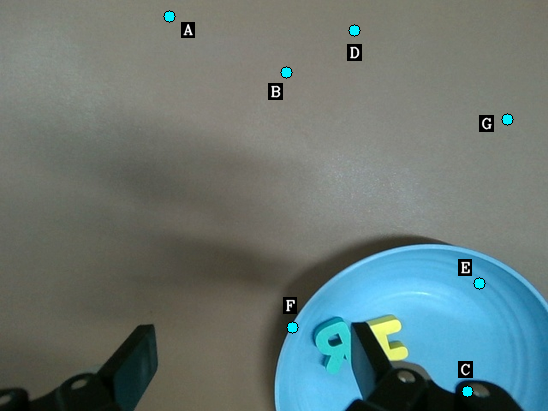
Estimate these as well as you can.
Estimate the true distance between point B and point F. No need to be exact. Point F lies at a distance from point B of about 0.17 meters.
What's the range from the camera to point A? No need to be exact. The distance between the lens and point A is 0.22 meters.
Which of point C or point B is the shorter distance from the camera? Of point C and point B, the one in front from the camera's view is point C.
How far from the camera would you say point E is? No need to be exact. The z-distance from the camera to point E is 0.23 meters.
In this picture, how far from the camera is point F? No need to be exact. In this image, the depth of point F is roughly 0.21 meters.
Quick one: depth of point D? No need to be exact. Point D lies at roughly 0.22 meters from the camera.
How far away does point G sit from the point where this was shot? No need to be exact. In this image, the depth of point G is roughly 0.23 meters.
